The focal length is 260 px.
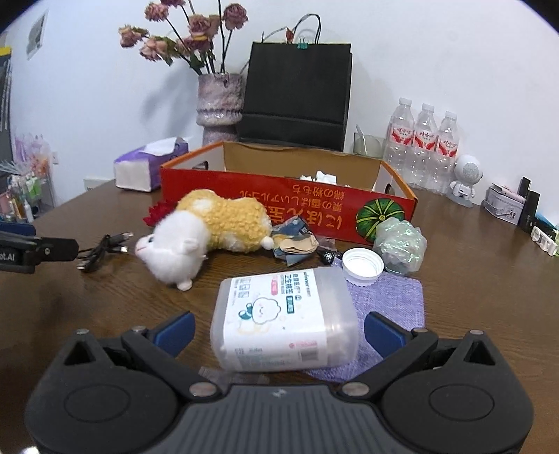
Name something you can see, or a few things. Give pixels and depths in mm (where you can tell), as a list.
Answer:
- bubble-wrap wad (399, 244): 231 mm
- purple cloth (387, 304): 213 mm
- white lid (361, 267): 236 mm
- coiled black cable (100, 250)
- clear cotton-swab tub (286, 314)
- crumpled wrapper (296, 243): 259 mm

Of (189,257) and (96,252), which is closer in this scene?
(189,257)

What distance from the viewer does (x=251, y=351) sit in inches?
5.21

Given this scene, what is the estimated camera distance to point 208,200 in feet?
0.82

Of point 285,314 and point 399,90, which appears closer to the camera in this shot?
point 285,314

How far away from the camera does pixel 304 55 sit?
47.8 cm

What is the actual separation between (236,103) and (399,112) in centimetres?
41.8

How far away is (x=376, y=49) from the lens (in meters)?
0.48

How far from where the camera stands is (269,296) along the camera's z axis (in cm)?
15.6

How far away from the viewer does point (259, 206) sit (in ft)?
0.86

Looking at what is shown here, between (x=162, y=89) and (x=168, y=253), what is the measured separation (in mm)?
830

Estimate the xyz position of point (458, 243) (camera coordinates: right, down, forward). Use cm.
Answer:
(28.5, -1.3, 34.5)

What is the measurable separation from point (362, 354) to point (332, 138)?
50.7cm

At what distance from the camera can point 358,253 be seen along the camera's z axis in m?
0.25

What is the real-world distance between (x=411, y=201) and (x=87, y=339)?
1.016 feet

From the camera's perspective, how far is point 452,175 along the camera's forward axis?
0.56m

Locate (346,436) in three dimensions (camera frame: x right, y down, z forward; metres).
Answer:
(0.013, 0.036, 0.040)

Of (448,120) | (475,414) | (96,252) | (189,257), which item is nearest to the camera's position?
(475,414)
